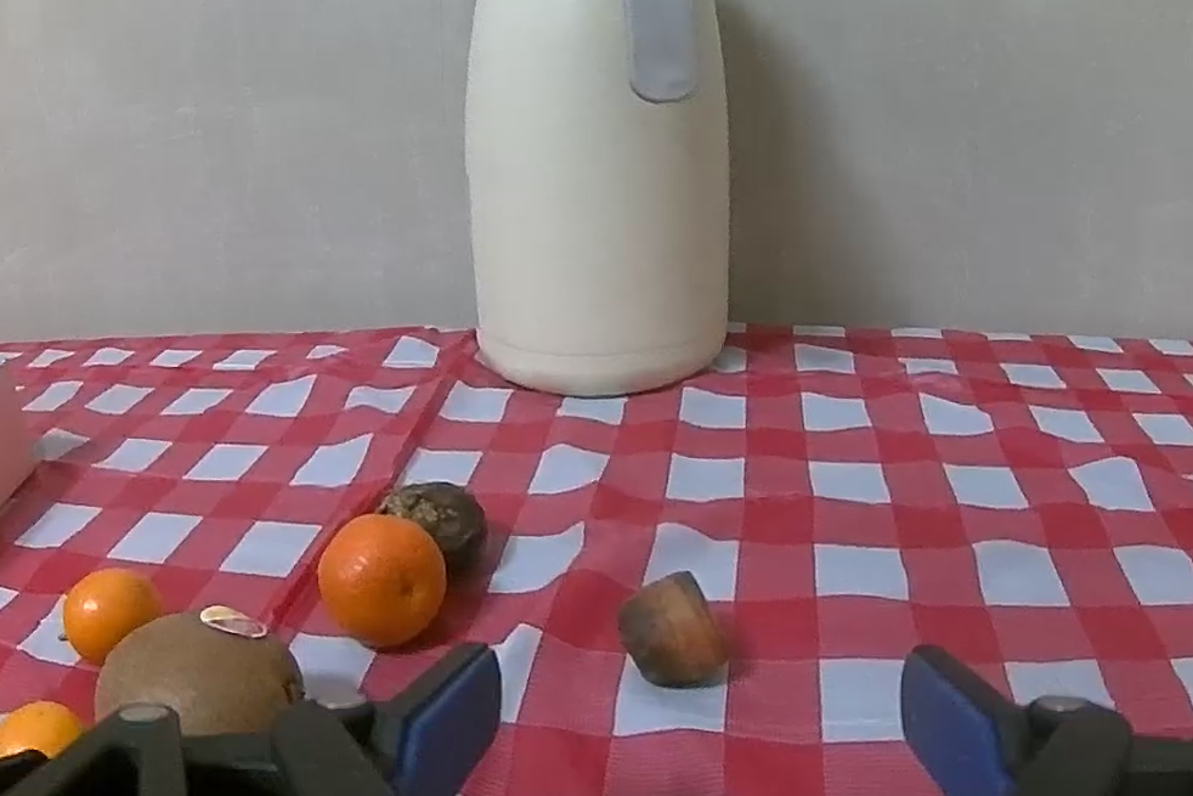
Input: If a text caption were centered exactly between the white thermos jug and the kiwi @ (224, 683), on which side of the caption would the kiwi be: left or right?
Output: Left.
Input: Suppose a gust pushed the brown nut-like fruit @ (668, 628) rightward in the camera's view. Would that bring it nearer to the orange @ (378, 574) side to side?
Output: No.
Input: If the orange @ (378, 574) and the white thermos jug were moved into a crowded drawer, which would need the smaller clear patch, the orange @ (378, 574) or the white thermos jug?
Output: The orange.
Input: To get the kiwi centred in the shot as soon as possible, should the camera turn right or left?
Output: Left.
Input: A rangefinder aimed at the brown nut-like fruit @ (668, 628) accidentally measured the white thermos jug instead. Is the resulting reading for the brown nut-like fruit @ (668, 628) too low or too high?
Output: Too high.
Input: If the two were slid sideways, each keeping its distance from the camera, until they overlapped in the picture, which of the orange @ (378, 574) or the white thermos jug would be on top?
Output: The orange.
